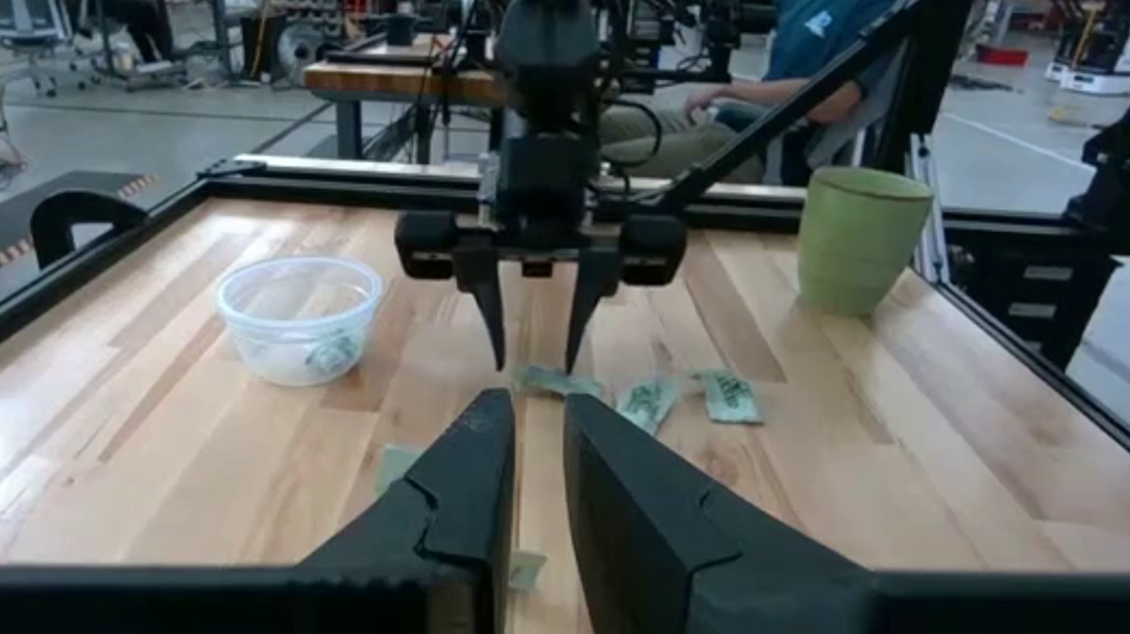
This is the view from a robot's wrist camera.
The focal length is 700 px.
How much length does the cup at pixel 869,206 have? Tell me briefly.
The length of the cup at pixel 869,206 is about 11.8 cm.
Along the viewing direction, how far away is the cup at pixel 869,206? Tell me briefly.
The range from the camera to the cup at pixel 869,206 is 52.2 cm.
